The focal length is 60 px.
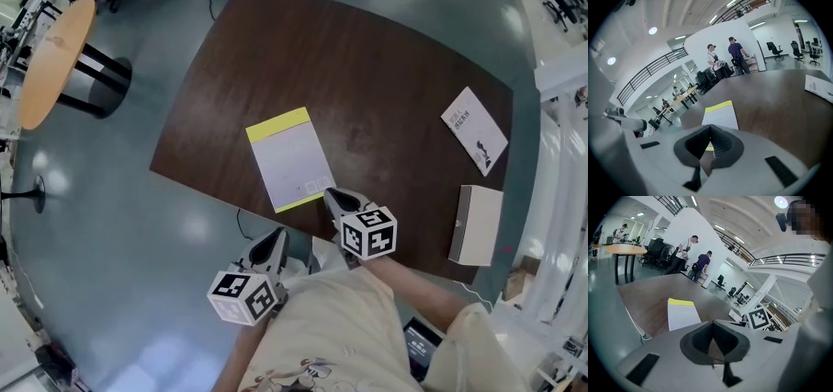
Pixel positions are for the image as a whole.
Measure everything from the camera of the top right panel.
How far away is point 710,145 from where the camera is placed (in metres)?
0.192

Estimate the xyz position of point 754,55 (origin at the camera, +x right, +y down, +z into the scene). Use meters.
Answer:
(1.518, -1.441, 1.464)

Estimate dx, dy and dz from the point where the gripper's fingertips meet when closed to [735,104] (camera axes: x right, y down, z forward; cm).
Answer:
(15.5, -0.6, 22.4)

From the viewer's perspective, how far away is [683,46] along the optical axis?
3452 millimetres

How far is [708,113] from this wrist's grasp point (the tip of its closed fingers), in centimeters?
28.7

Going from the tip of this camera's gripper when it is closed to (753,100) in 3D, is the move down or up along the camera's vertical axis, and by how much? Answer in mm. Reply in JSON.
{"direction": "up", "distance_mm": 32}

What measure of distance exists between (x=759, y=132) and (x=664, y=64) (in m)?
4.869

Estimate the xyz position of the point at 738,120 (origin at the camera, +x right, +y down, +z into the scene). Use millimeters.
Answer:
(127, 107, 240)

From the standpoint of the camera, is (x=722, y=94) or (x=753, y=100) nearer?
(x=753, y=100)

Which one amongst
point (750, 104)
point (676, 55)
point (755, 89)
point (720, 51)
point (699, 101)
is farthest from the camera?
point (676, 55)

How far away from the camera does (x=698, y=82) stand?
3086 millimetres

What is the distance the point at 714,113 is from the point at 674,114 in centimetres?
389.1

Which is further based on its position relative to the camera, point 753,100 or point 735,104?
point 735,104

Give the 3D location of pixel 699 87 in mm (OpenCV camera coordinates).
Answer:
(-621, -502, 3152)

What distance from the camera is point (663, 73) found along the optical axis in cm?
304.6

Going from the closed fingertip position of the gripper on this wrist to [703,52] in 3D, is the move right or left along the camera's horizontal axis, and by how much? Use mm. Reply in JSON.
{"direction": "left", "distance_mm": 418}

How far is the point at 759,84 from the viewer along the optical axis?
0.340 metres

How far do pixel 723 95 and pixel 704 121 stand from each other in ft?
0.889

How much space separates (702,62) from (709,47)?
185.2 cm

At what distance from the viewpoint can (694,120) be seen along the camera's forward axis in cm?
41.3

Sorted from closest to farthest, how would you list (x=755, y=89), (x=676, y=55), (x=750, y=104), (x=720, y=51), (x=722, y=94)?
(x=750, y=104) < (x=755, y=89) < (x=722, y=94) < (x=720, y=51) < (x=676, y=55)

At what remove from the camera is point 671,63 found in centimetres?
321.9

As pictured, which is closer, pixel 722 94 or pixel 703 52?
pixel 722 94

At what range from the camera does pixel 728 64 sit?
2.467 metres

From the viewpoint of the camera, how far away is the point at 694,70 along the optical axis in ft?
13.739

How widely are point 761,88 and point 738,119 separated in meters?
0.267

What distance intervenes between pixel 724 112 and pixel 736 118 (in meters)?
0.079
